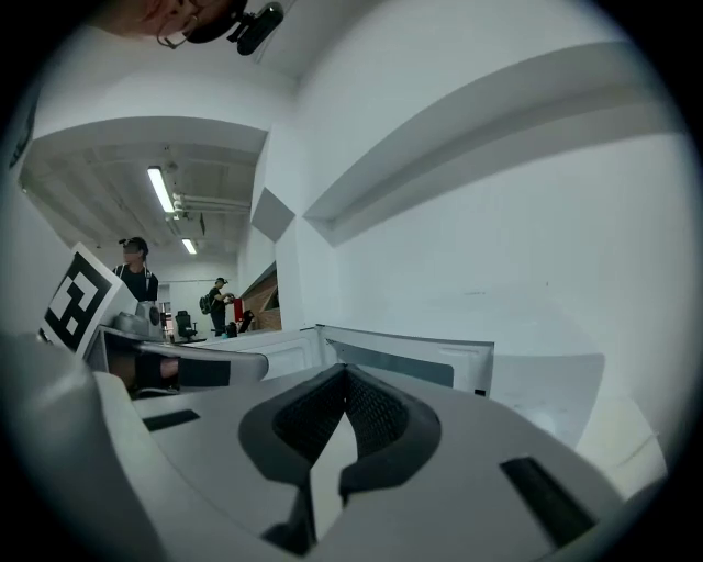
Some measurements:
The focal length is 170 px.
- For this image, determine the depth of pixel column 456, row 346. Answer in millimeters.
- Approximately 153 millimeters.
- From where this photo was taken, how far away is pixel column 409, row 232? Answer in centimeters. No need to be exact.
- Estimated at 50 centimeters.
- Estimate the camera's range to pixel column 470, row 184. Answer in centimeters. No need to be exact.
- Roughly 34 centimeters.
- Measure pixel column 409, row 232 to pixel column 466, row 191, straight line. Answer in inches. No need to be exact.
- ~8 inches
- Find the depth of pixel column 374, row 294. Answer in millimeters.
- Its depth is about 629 millimeters.
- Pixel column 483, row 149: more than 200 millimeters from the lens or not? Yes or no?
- Yes
